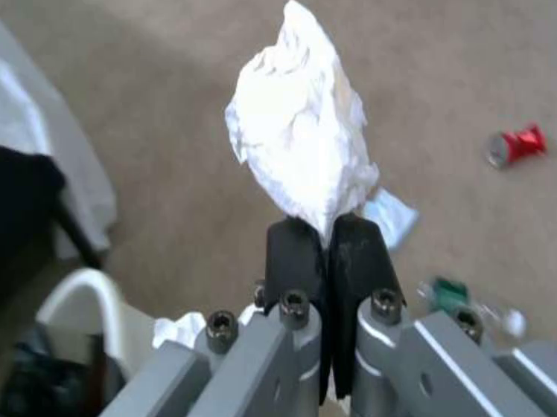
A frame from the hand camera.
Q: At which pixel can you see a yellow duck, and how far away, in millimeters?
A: I can't answer that: there isn't a yellow duck in the photo.
Q: Find a crumpled white tissue and give the pixel.
A: (301, 126)
